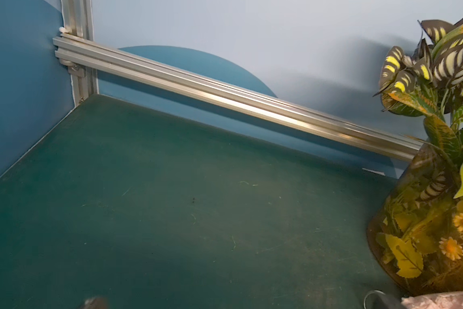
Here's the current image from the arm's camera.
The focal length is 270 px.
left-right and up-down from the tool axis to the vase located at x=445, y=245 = 23 cm to the right, 14 cm down
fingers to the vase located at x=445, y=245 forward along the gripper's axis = 16 cm
